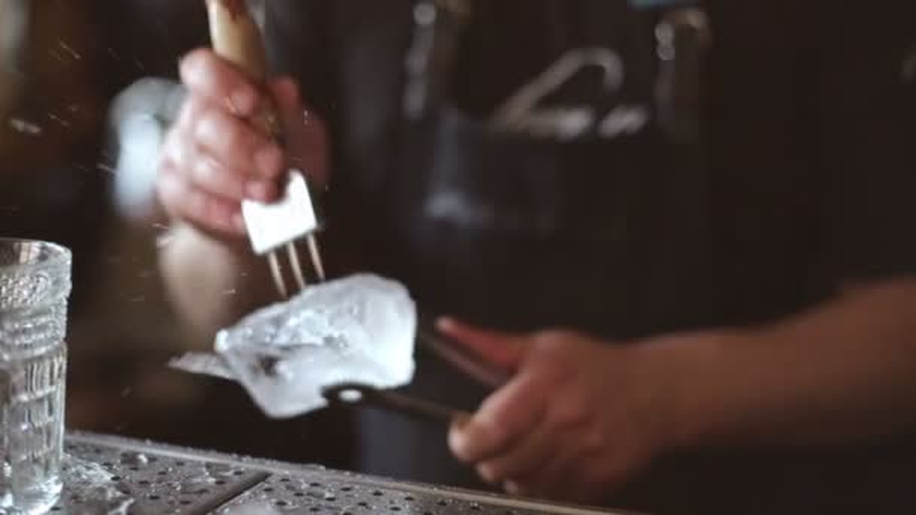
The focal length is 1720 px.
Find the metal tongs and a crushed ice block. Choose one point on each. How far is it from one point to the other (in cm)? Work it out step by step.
Metal tongs: at (415, 402), depth ≈ 83.7 cm
Crushed ice block: at (323, 344), depth ≈ 67.8 cm
Difference across the image ≈ 4.9 cm
Depth difference = 83.7 - 67.8 = 15.9 cm
Distance = √(difference across the image² + depth difference²) = √(4.9² + 15.9²) = 16.6 cm
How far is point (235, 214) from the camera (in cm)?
66.4
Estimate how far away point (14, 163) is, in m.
0.832
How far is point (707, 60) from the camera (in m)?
0.986
